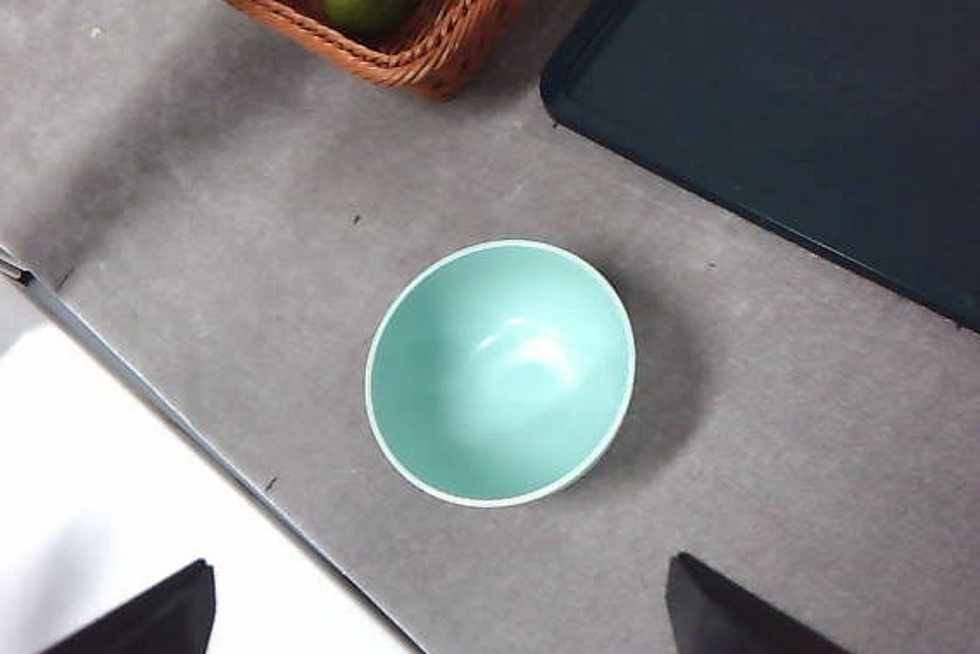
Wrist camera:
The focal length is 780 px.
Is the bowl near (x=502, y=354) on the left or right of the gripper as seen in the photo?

right

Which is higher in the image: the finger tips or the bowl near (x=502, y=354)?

the bowl near (x=502, y=354)

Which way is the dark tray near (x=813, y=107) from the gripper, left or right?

right

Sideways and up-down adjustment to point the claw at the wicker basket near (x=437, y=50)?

left by 0.2 cm, then up by 9.1 cm

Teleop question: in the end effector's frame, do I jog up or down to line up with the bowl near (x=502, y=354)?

down

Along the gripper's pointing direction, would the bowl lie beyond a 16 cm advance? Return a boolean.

true

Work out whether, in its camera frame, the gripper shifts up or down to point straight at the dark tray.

up

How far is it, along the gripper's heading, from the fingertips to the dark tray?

about 29.4 cm

